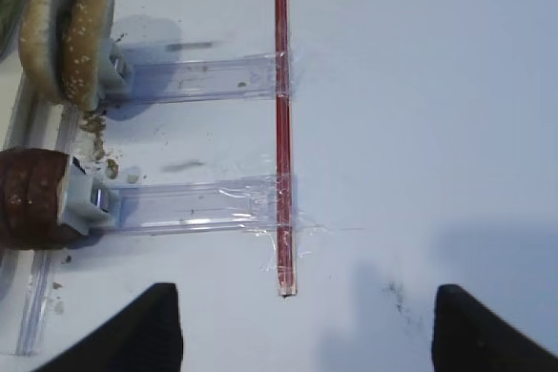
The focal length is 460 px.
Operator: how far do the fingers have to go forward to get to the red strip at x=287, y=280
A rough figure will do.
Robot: Close to 16 cm.
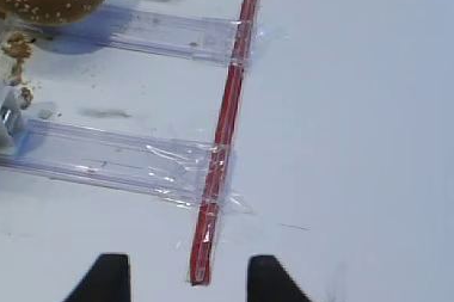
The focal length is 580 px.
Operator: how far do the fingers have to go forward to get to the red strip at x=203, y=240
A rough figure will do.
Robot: Close to 17 cm.
